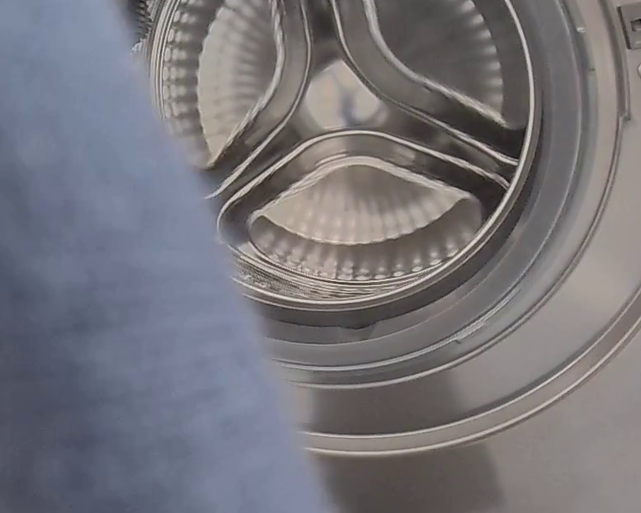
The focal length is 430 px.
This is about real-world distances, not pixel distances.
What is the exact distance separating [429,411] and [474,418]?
0.100 feet

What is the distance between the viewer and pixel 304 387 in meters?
0.30

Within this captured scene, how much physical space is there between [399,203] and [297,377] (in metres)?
0.30

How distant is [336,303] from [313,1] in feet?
1.12

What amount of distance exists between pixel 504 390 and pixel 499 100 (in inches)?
13.72

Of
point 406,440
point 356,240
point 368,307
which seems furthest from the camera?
point 356,240

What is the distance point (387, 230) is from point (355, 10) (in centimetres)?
25.3

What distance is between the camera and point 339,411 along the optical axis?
0.30 m

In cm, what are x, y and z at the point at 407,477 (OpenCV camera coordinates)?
(7.3, 15.8, 30.5)

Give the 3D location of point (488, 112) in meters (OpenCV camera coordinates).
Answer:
(0.195, -0.161, 0.497)

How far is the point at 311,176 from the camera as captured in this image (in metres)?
0.55

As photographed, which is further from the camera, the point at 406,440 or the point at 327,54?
the point at 327,54

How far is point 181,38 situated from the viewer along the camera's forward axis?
0.51 m

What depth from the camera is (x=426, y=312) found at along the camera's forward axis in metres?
0.28

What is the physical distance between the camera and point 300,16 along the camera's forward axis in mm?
469

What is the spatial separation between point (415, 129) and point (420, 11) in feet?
0.42

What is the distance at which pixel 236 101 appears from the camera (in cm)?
53.2

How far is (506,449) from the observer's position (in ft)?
0.92

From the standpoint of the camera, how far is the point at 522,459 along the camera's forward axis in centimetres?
28.1

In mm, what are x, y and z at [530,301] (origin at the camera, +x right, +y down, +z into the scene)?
(121, 22, 249)

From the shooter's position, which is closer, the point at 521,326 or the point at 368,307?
the point at 521,326

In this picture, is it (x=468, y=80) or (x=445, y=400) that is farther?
(x=468, y=80)

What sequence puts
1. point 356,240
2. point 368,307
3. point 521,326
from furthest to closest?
point 356,240 > point 368,307 > point 521,326
